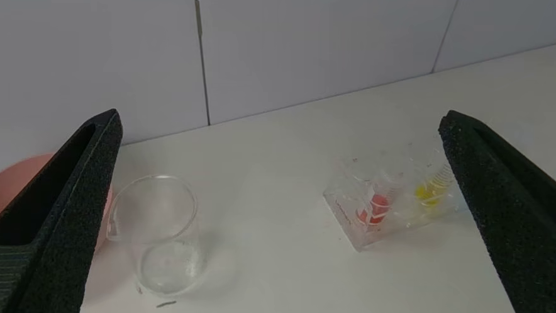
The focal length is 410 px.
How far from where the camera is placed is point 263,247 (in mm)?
475

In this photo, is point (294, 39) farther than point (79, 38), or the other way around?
point (294, 39)

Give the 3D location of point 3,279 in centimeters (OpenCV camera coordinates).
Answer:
(-4.6, 2.0, 6.5)

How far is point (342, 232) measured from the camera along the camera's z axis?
49.1cm

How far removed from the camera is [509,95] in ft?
2.204

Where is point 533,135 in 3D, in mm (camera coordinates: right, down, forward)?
(368, -32, 611)

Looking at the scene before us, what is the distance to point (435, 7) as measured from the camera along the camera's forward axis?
0.617m

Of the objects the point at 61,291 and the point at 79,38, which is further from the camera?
the point at 79,38

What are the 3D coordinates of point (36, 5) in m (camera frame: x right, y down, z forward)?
(-0.254, -0.158, 0.399)

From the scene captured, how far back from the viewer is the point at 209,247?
472mm

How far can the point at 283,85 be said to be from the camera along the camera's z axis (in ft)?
2.000

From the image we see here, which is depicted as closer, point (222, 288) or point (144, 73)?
point (222, 288)

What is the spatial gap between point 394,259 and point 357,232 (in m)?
0.050

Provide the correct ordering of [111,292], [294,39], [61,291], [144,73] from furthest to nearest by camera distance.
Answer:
[294,39]
[144,73]
[111,292]
[61,291]

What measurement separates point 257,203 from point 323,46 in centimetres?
24.6

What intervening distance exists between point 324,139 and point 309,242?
0.562ft

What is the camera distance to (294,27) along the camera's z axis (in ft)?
1.784

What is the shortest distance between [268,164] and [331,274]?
0.569 feet

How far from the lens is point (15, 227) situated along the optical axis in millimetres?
76

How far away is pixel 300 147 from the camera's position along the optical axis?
0.583 metres

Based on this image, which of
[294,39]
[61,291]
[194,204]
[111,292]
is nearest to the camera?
[61,291]

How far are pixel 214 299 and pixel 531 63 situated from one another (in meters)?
0.673

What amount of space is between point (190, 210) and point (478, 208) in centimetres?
34.8
